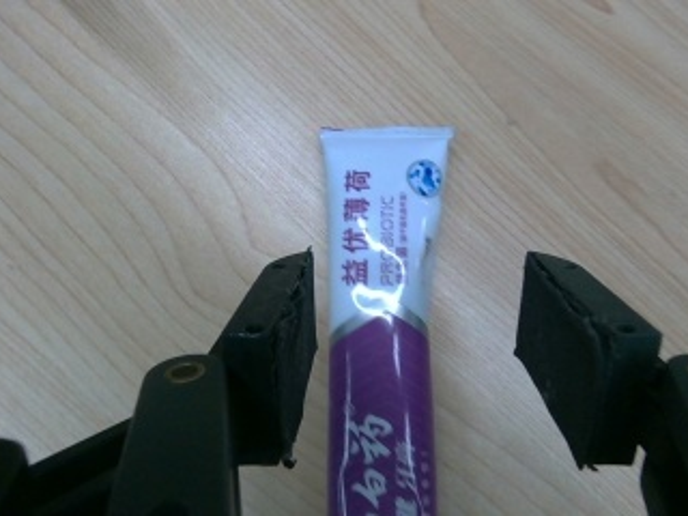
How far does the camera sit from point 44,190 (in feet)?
0.556

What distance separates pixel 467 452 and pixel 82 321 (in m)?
0.135

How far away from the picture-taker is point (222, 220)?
16.6cm

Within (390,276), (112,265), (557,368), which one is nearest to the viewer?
(557,368)

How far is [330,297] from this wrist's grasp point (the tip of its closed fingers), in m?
0.042

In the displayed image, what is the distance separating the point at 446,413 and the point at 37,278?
0.145 meters

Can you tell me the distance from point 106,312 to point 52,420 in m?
0.037

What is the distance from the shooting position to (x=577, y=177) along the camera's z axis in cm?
16.4

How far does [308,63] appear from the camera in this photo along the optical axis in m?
0.174

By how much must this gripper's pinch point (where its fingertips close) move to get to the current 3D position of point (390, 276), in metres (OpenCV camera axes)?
(-0.003, -0.001, 0.032)

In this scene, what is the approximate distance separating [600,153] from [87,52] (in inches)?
7.57

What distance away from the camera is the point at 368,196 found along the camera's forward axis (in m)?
0.151

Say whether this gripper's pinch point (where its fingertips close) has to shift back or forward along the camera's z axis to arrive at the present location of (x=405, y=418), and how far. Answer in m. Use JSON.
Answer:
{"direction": "forward", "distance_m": 0.023}

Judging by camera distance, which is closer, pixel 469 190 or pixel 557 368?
pixel 557 368

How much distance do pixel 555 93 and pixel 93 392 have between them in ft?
0.632

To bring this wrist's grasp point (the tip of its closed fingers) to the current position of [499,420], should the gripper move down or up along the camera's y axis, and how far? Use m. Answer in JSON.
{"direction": "down", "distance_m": 0.048}

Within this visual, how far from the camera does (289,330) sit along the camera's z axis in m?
0.082

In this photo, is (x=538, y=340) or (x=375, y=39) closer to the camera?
(x=538, y=340)

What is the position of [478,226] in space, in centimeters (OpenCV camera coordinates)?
(4.8, -1.1, 16.3)

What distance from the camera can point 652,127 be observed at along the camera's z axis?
16.6 cm

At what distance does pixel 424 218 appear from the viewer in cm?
14.8

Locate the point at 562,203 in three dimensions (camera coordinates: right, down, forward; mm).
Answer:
(79, -20, 163)

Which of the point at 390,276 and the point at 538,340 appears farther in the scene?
the point at 390,276

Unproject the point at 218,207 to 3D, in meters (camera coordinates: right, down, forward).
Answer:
(-0.043, -0.018, 0.167)

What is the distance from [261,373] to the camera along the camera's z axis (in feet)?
0.239

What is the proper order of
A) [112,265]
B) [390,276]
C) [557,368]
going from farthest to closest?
[112,265] > [390,276] > [557,368]
